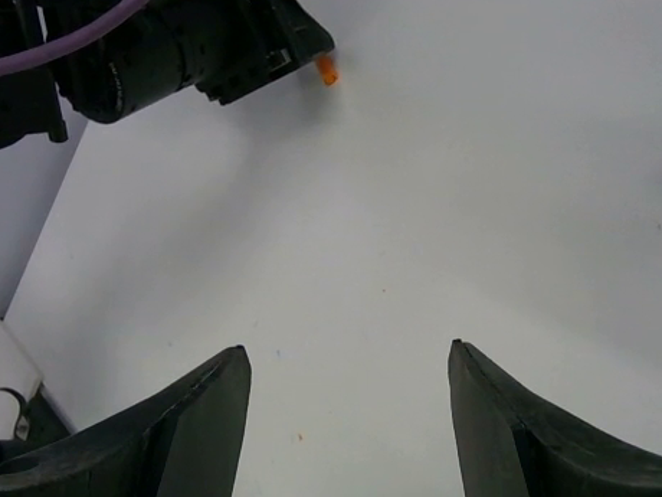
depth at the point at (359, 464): 14 in
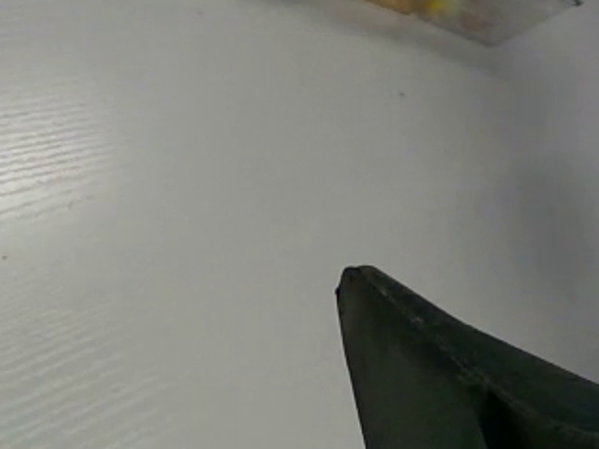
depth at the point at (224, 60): 15 in
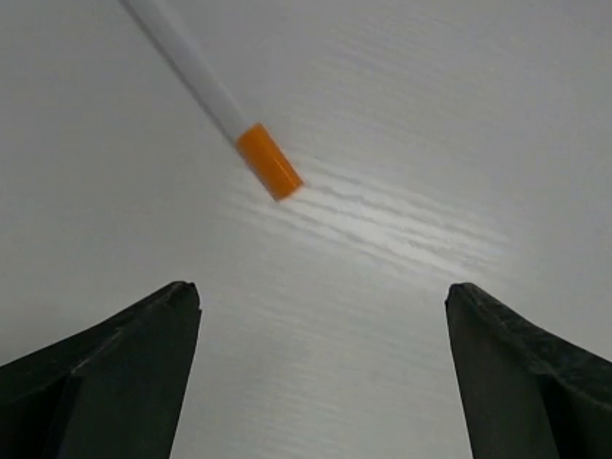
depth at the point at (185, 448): 8 in
